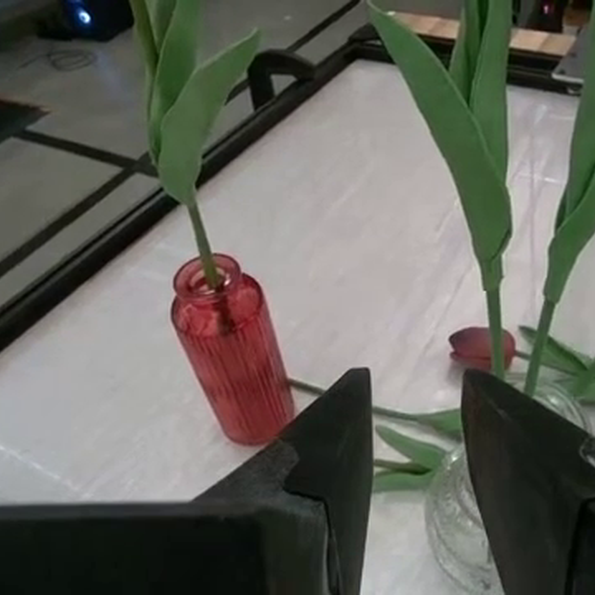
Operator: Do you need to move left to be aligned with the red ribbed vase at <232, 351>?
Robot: yep
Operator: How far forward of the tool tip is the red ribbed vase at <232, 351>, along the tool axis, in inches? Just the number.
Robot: 6.6
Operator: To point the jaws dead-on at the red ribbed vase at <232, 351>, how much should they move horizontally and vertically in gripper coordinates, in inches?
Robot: 3.3 to the left and 2.7 down
